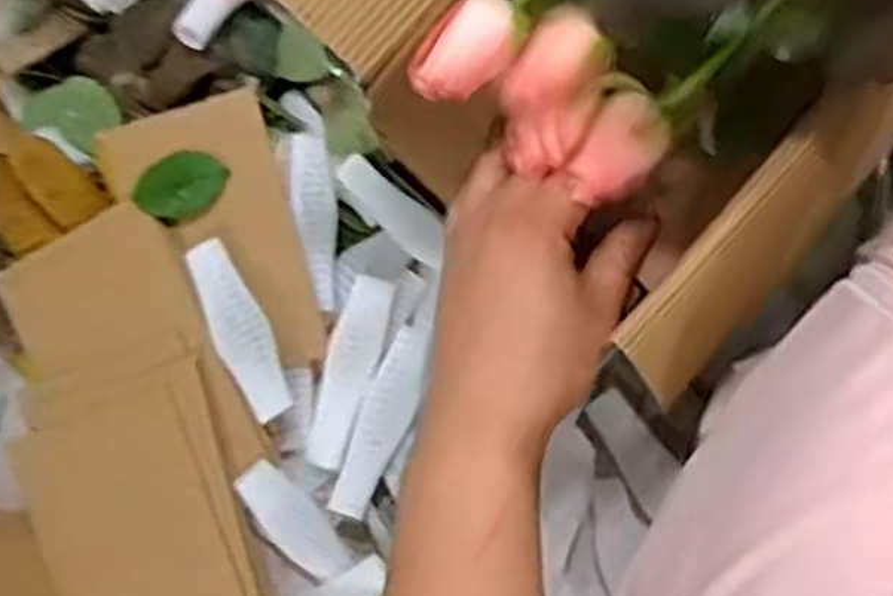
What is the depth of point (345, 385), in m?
0.50
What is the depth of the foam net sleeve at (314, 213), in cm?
51.9
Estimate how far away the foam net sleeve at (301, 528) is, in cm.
48.6
